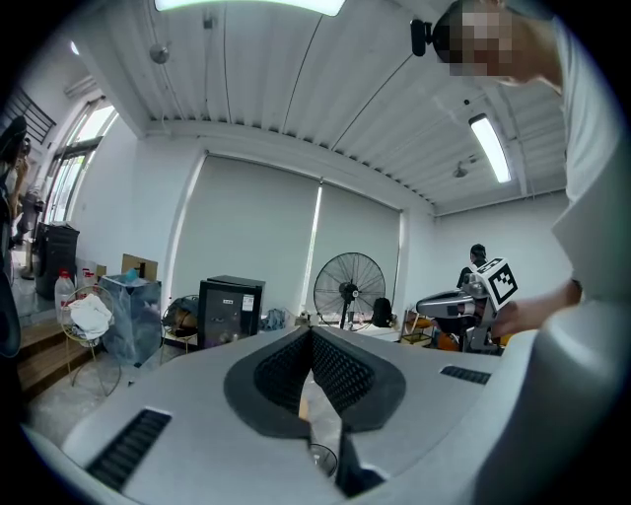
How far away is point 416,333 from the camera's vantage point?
7.421 feet

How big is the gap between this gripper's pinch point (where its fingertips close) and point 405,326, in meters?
2.951

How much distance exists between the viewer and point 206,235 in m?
1.582

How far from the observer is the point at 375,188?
7.222ft

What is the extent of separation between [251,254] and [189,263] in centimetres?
78.3

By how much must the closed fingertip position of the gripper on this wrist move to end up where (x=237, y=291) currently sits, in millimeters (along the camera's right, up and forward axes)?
(-460, -179, 729)

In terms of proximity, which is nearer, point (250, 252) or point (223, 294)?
point (223, 294)

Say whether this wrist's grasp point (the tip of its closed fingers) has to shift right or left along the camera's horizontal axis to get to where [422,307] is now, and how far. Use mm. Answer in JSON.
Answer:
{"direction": "right", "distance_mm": 202}

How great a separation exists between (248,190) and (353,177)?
1491 millimetres

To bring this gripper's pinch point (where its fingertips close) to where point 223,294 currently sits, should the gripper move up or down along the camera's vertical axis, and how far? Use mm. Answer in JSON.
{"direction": "down", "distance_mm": 194}

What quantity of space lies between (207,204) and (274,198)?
861mm

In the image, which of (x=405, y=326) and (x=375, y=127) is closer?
(x=375, y=127)

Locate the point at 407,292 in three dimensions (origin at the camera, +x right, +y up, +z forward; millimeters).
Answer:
(1692, -687, 2308)

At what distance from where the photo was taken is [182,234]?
1.476 meters

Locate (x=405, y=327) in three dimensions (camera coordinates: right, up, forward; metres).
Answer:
(1.663, -1.316, 2.208)

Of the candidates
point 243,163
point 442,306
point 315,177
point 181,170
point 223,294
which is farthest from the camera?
point 315,177

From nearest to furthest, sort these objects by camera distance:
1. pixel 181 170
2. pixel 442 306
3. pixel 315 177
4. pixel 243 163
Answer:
pixel 442 306 → pixel 181 170 → pixel 243 163 → pixel 315 177

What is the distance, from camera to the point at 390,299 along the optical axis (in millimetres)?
2455

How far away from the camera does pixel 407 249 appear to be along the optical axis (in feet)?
7.820

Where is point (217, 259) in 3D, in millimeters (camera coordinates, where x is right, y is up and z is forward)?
(-1132, -78, 1624)

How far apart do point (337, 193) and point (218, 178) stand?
5.586 feet

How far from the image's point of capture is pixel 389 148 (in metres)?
1.591

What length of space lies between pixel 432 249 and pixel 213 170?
159.81 inches

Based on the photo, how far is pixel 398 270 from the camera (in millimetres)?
2481

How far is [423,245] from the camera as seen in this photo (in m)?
2.499

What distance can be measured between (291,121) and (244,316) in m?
2.075

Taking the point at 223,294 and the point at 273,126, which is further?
the point at 273,126
